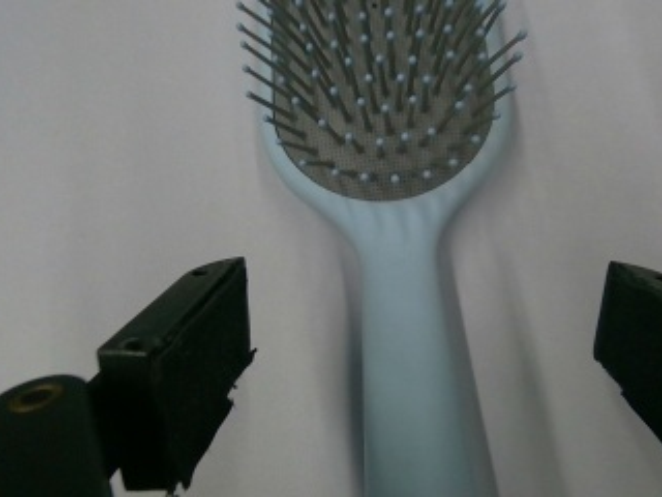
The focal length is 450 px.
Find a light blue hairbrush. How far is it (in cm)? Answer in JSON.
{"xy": [379, 73], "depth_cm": 10.7}
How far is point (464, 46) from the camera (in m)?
0.110
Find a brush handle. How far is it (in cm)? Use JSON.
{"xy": [416, 429], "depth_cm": 9.4}
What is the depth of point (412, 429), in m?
0.094
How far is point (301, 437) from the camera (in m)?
0.129
